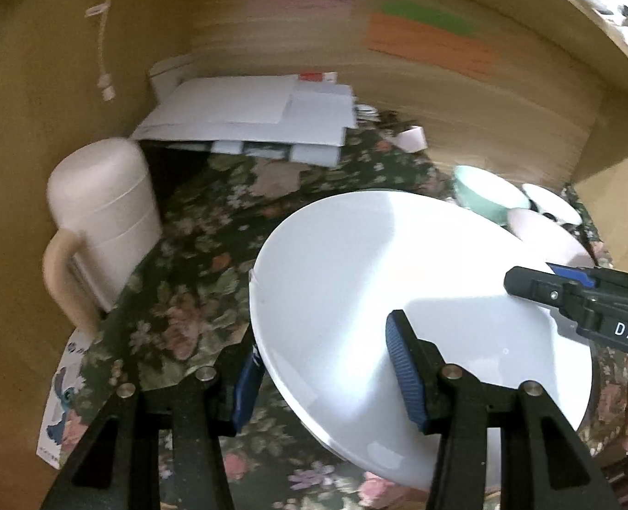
What's the length of the vector from the large white plate at (x=399, y=281) to the floral tablecloth at (x=201, y=300)?
Answer: 17.5 cm
What's the length of the vector from the surface at (x=552, y=362) to the surface at (x=354, y=319)?
Answer: 12.3 cm
What's the length of the vector from the surface at (x=185, y=165) to the surface at (x=467, y=265)?
Answer: 27.8 cm
What's the length of the vector from the surface at (x=133, y=123) to the surface at (x=162, y=213)?
Answer: 10.2 cm
